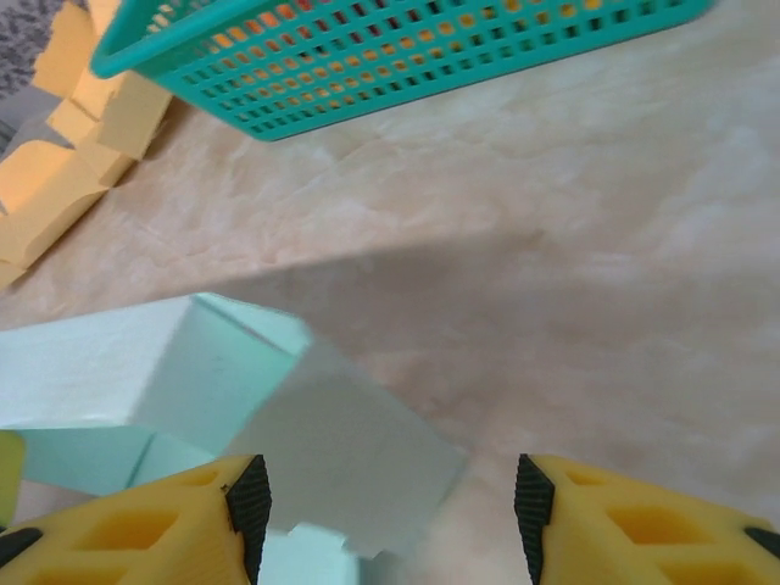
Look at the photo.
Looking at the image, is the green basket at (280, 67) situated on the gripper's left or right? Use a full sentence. The lateral correction needed for the green basket is to the left.
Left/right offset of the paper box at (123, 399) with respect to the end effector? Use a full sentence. Seen from the wrist camera, the paper box at (123, 399) is offset from the fingertips by 6.6 centimetres left.
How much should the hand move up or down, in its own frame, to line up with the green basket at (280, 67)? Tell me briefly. Move the gripper 7.2 centimetres up.
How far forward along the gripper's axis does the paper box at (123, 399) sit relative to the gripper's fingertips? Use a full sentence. The axial distance from the jaws to the paper box at (123, 399) is 2.6 centimetres.
